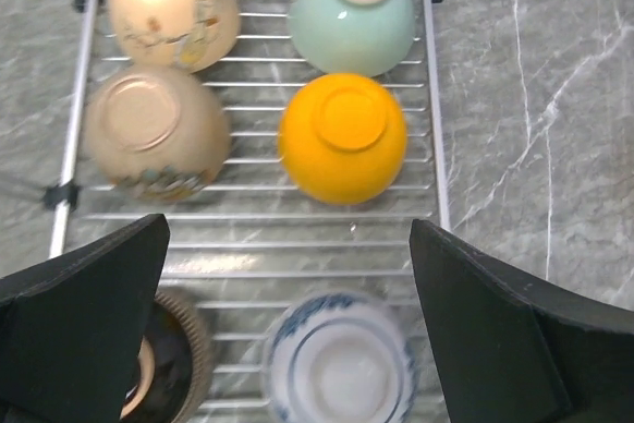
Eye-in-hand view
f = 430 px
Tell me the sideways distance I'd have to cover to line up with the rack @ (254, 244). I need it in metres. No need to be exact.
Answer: I'd say 0.04 m to the left.
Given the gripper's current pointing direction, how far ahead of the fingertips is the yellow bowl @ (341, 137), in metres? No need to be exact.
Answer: 0.14 m forward.
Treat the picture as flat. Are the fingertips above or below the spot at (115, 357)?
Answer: In the picture, the fingertips are above the spot at (115, 357).
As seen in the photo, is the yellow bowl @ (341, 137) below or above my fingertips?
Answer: The yellow bowl @ (341, 137) appears above the fingertips in the photo.
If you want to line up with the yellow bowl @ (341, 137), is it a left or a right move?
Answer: From what I can see, right.
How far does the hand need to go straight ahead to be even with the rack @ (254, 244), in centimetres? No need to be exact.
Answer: It's 12 cm.
